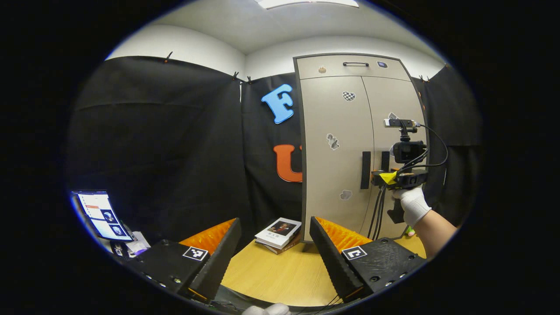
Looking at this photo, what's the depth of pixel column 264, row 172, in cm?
about 103.5 centimetres
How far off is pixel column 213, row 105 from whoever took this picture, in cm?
about 79.2 centimetres
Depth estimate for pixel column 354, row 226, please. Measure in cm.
about 47.0 centimetres
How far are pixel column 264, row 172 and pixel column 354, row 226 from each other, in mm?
about 742 millimetres
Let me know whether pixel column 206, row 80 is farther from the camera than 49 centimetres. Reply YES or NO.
YES
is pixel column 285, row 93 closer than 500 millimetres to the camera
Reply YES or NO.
NO
